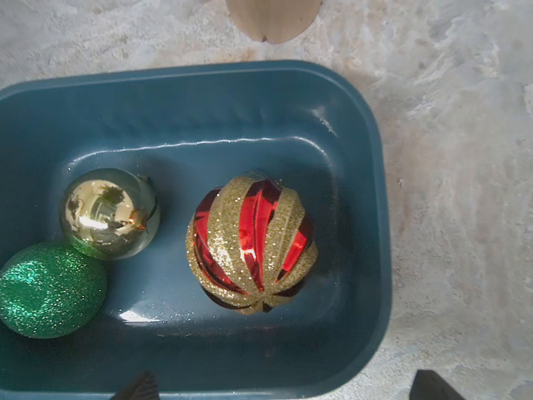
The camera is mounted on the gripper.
Which way should I push the shiny gold ball @ column 110, row 210 to get it closer to the red-and-gold striped ball @ column 251, row 246: left or right, from the camera's view?
A: left
B: right
B
If the red-and-gold striped ball @ column 251, row 246 got shoved away from the shiny gold ball @ column 110, row 210, would it move to the right from the camera's view?
A: yes
B: no
A
